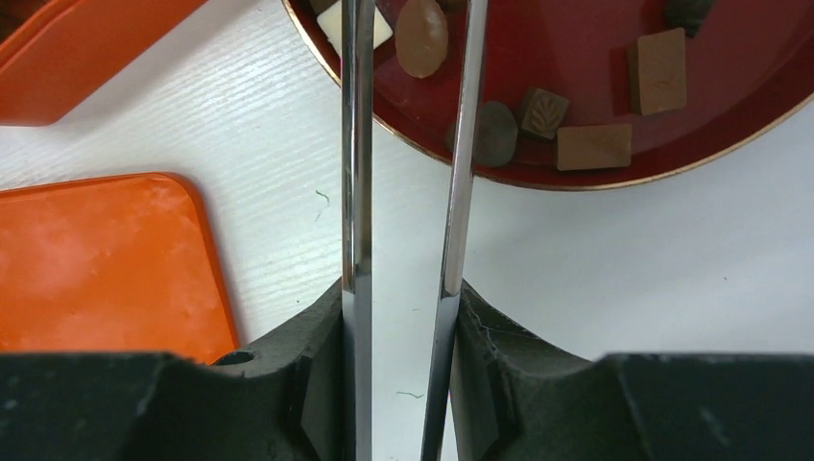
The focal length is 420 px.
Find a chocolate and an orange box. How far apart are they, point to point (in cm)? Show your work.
Chocolate: at (657, 53), depth ≈ 19.3 cm
Orange box: at (83, 37), depth ≈ 18.6 cm
Offset in the image plane ≈ 26.4 cm
Depth offset = 19.3 − 18.6 = 0.7 cm
Total distance = √(offset in the image plane² + depth offset²) = √(26.4² + 0.7²) = 26.4 cm
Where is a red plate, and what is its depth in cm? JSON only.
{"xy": [558, 40], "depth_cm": 20.6}
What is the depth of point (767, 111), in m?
0.195
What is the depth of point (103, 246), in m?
0.246
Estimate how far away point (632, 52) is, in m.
0.201
